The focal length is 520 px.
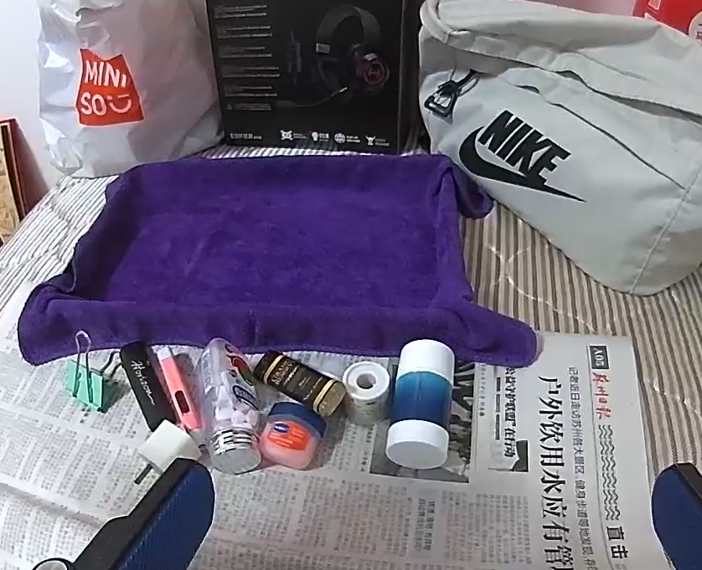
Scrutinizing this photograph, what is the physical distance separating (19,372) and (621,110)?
52.5 centimetres

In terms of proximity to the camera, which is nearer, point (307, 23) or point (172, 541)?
point (172, 541)

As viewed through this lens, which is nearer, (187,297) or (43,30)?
(187,297)

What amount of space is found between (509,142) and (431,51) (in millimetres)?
128

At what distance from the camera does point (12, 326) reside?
1.319 feet

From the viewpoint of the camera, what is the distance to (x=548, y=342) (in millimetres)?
344

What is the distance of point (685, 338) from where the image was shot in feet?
1.137

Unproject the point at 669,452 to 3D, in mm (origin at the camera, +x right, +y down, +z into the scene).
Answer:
(206, 109, 277)

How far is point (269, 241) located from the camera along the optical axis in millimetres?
451

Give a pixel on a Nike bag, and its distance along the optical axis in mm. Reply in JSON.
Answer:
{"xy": [632, 174], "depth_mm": 327}

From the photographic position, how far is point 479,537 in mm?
253

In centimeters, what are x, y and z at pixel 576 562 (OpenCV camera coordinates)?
(11.6, 14.9, 22.7)

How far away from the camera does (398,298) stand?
391mm

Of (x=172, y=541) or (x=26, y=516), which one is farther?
(x=26, y=516)

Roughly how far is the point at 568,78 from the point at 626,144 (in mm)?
96

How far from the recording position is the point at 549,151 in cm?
38.5

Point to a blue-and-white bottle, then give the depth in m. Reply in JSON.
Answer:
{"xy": [420, 403], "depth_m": 0.291}

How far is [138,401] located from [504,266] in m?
0.307

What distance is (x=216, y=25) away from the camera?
0.490m
